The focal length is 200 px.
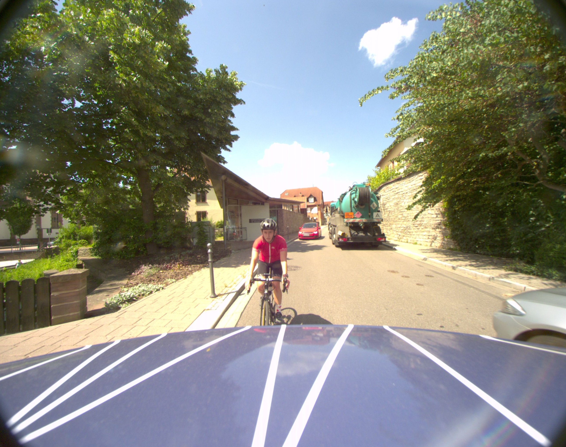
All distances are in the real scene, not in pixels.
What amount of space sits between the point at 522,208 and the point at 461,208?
2.02m

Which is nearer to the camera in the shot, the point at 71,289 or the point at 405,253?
the point at 71,289

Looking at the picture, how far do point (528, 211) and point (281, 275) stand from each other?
7.47m

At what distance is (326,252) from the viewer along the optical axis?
10580mm

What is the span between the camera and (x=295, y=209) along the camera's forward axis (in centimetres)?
2654

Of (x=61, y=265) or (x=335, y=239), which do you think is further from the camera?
(x=61, y=265)

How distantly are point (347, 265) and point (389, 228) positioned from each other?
26.7 ft

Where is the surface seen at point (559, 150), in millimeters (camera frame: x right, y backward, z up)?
(7058, -5091, 1920)

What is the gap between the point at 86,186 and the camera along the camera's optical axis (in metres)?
10.7

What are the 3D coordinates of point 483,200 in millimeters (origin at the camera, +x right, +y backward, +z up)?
(7068, -7037, 911)

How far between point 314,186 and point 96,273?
56.2 metres

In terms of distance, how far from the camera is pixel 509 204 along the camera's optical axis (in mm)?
6337

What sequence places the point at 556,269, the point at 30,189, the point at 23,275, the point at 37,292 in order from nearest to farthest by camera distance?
the point at 37,292 < the point at 556,269 < the point at 30,189 < the point at 23,275

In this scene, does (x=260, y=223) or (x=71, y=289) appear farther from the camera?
(x=260, y=223)

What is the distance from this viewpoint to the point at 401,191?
12143 millimetres

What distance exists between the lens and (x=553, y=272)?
4.53 meters

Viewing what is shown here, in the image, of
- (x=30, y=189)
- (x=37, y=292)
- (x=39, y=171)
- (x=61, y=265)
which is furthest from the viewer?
(x=61, y=265)

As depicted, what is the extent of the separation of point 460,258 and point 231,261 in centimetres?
874

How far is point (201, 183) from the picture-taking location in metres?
15.1

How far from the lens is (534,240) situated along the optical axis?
5143 millimetres

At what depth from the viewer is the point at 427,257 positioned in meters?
7.97

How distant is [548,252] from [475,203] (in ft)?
10.3

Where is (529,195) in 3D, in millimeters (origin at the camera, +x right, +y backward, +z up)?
(6669, -5400, 813)
